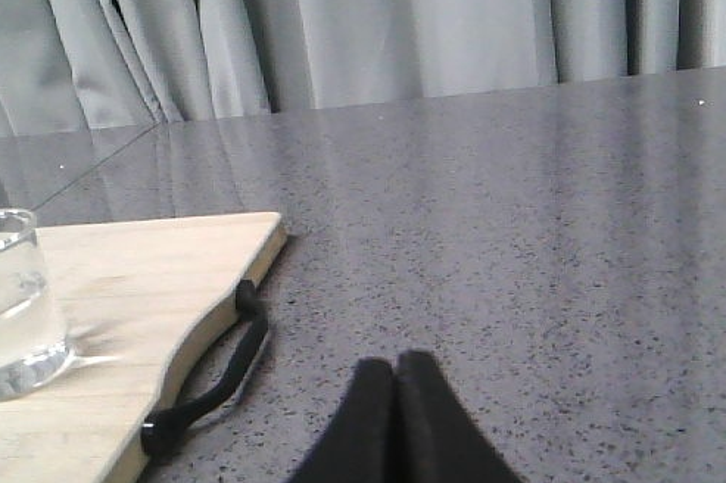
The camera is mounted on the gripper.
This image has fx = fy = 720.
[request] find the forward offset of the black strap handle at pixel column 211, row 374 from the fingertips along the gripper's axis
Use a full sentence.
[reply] Along the tool axis, the black strap handle at pixel column 211, row 374 sits beyond the tool tip by 0.164 metres.
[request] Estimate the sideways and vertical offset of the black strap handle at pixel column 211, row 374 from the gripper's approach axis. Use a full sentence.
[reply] To line the gripper up with the black strap handle at pixel column 211, row 374 in its own frame, it should move 0.079 metres to the left and 0.101 metres down.
